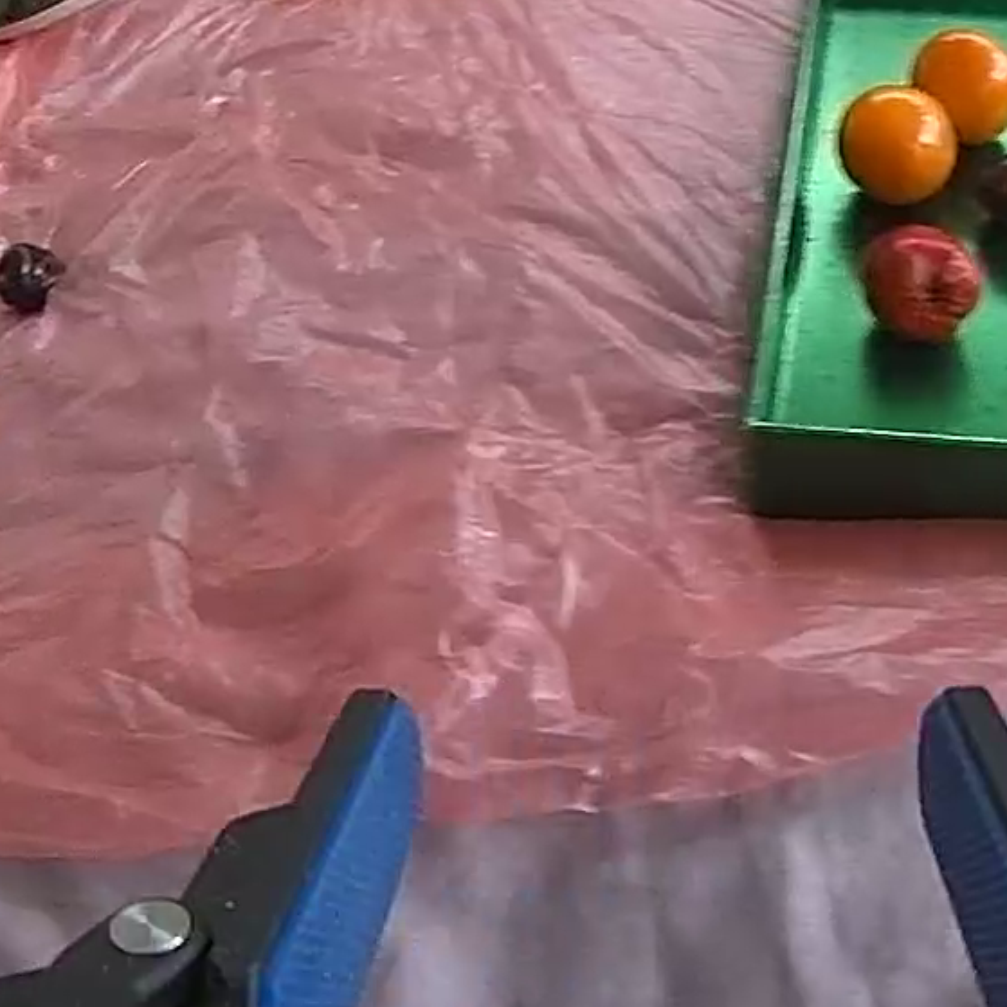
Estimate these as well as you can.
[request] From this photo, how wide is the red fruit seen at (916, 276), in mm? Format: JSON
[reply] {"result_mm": 32}
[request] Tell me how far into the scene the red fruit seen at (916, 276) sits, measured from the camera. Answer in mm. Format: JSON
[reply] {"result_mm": 291}
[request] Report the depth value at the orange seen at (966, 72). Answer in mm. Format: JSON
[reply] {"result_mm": 343}
